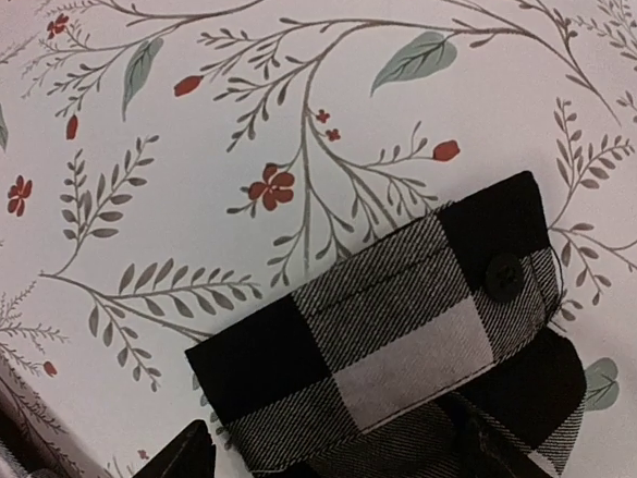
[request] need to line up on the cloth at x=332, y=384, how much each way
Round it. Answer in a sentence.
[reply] The planar move that aligns the end effector with the cloth at x=332, y=384 is 0 centimetres left and 2 centimetres up.
